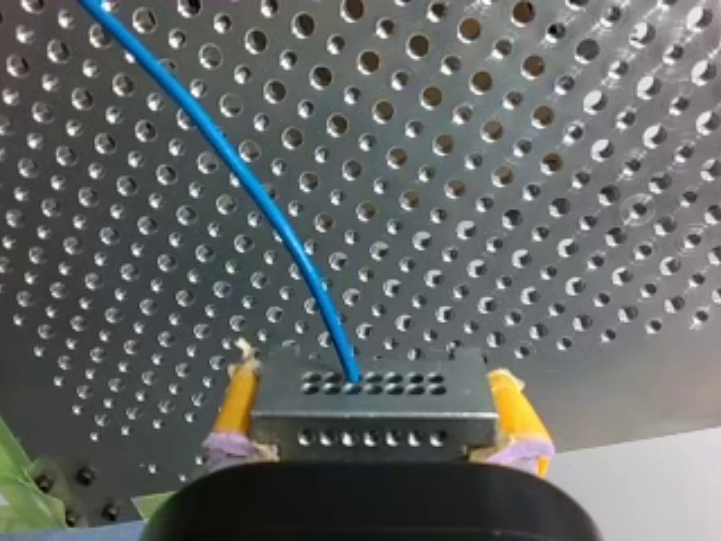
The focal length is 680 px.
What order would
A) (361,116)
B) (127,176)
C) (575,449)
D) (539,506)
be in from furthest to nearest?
(575,449)
(127,176)
(361,116)
(539,506)

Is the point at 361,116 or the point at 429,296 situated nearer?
the point at 361,116

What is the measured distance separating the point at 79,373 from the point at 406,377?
0.956 feet

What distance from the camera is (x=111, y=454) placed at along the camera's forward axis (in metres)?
0.39

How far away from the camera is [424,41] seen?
0.27 metres

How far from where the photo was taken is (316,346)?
1.111 ft

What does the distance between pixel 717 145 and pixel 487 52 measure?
0.10m

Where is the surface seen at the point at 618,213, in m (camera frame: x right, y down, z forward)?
(0.109, -0.024, 0.288)

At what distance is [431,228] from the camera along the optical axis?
0.30 m

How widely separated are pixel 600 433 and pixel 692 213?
125 mm

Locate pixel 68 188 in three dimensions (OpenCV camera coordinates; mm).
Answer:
(-132, -37, 309)

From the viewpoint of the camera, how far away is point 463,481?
8.6cm

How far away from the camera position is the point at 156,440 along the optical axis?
0.38 metres

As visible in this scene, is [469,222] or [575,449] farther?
[575,449]

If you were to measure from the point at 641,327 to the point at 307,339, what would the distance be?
6.23 inches

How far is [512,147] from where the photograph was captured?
279mm

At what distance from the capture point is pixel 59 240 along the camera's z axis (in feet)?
1.06
